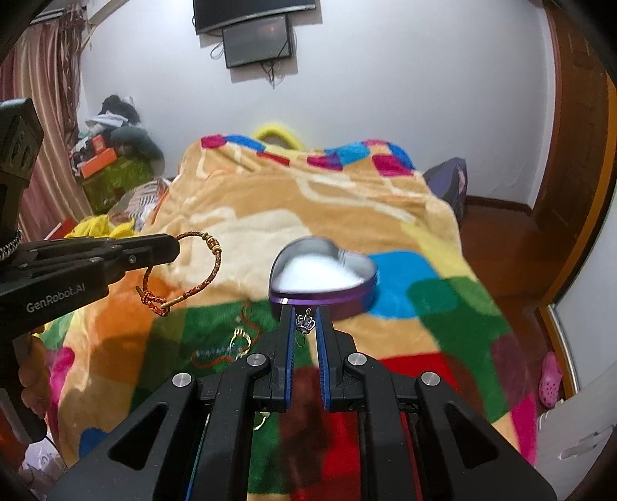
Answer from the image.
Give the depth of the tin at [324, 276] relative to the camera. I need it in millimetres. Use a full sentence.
The tin at [324, 276] lies at roughly 231 mm from the camera.
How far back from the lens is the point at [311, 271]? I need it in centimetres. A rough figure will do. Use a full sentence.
The point at [311, 271] has a depth from the camera of 24 cm.
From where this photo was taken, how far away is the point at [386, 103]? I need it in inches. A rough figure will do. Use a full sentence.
The point at [386, 103] sits 44 in from the camera.
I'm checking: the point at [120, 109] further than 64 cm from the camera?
Yes
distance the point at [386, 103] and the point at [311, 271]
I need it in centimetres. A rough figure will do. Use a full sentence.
The straight-line distance between the point at [386, 103] and the point at [311, 271] is 134 cm.
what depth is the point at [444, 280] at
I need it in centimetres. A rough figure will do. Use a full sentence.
The camera is separated from the point at [444, 280] by 23 cm.
